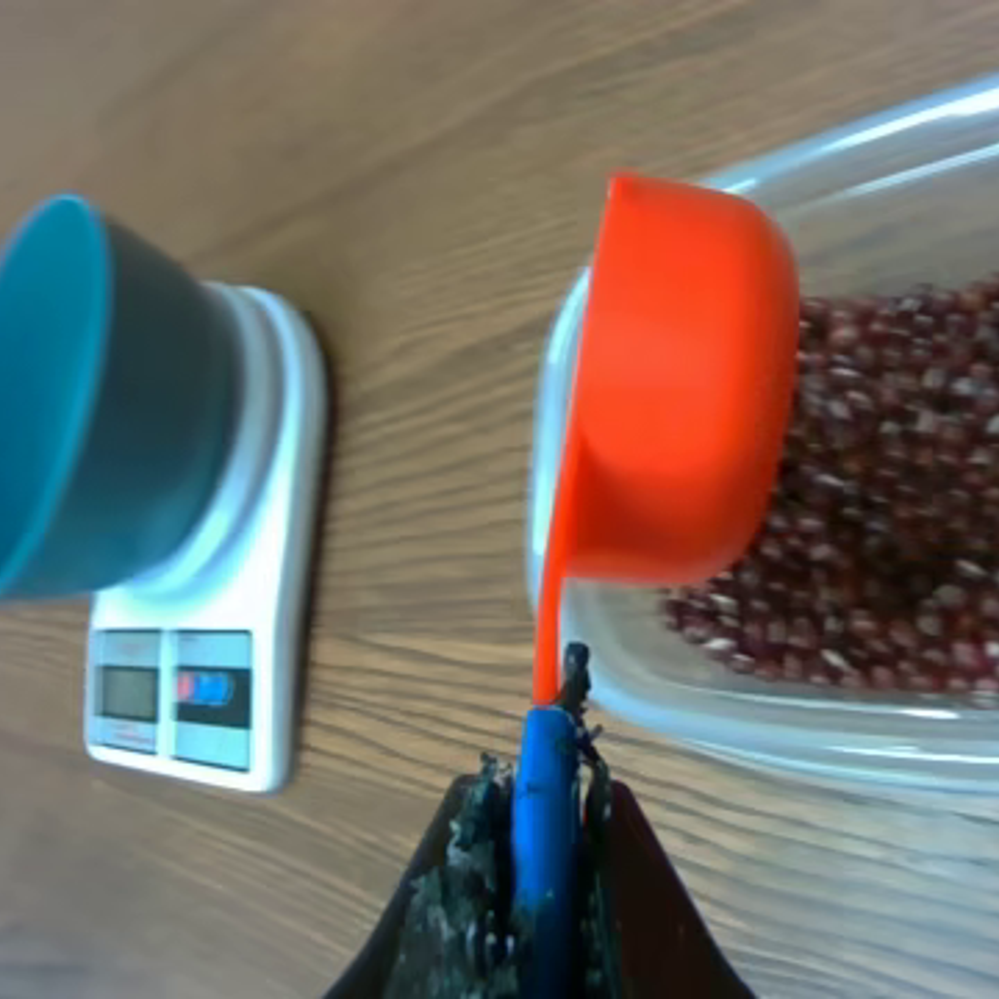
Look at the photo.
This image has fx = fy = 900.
Q: Tell me the sideways distance I'd have to cover to line up with the white scale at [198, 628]. Roughly is fine. Answer in a sentence.
A: The lateral move that lines the hand up with the white scale is 16 centimetres left.
Q: Side offset from my fingertips to the blue bowl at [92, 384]? Roughly is fine. Answer in a sentence.
A: The arm's lateral step to align the jaws with the blue bowl is 16 centimetres left.
Q: Say the depth of the blue bowl. Roughly is fine. Tell me briefly.
A: The blue bowl sits 30 centimetres from the camera.
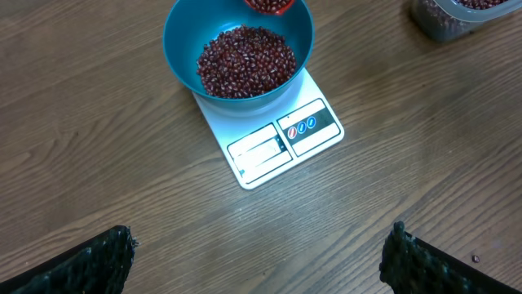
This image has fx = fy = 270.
Q: Tell me the sideways distance I'd have to cover to line up with the blue bowl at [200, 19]. Roughly is fine. Answer in a sentence.
A: The lateral move that lines the hand up with the blue bowl is 8 centimetres left.
Q: Say the depth of the white scale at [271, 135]. Roughly is fine. Tell me briefly.
A: The white scale sits 34 centimetres from the camera.
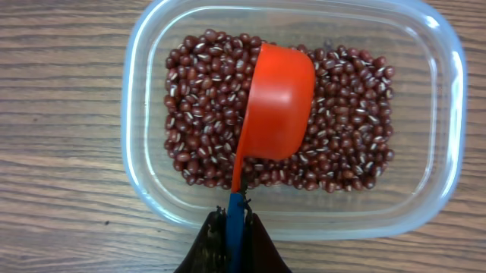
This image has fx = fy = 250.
Q: Tell me the sideways distance I'd have to cover to line up with the orange scoop. Roughly is fine. Answer in a sentence.
A: The lateral move that lines the hand up with the orange scoop is 2 centimetres right.
Q: Say the depth of the orange scoop. Roughly is fine. Tell me briefly.
A: The orange scoop sits 11 centimetres from the camera.
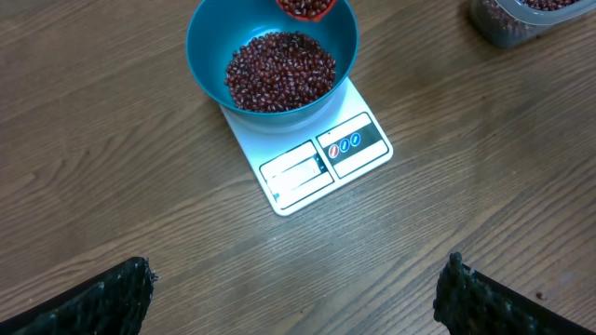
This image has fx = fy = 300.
Q: Tell me the sideways distance I'd have to cover to line up with the blue bowl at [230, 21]. Roughly is fine. Answer in a sentence.
A: The lateral move that lines the hand up with the blue bowl is 8 centimetres left.
Q: Say the depth of the blue bowl. Roughly is fine. Tell me briefly.
A: The blue bowl sits 34 centimetres from the camera.
